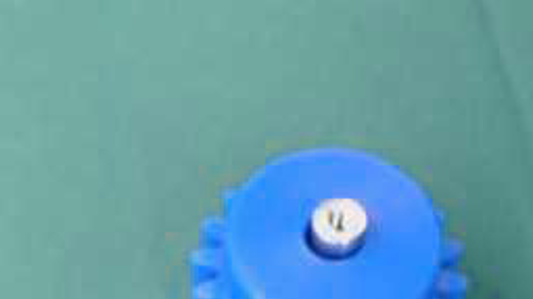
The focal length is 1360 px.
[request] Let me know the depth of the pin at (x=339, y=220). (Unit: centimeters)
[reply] 30 cm.
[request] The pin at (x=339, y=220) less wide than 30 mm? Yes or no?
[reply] Yes.
